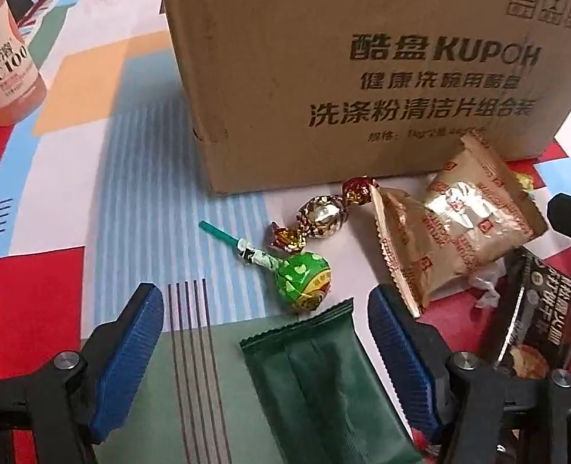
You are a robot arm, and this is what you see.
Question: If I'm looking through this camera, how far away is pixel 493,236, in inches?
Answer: 5.8 in

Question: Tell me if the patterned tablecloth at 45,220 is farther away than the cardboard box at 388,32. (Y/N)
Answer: Y

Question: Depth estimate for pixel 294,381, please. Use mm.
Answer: 143 mm

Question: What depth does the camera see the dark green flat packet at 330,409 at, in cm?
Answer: 13.7 cm

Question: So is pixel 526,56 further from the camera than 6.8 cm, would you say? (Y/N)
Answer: Y

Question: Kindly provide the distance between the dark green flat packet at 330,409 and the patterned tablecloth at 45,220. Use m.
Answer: 0.197 m

